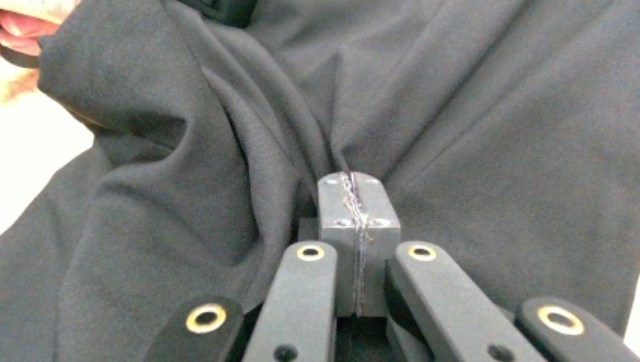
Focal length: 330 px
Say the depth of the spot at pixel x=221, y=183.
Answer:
132mm
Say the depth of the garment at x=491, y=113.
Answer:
130mm
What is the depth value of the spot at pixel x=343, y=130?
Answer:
142mm
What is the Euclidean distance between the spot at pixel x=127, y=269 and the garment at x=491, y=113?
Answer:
145mm
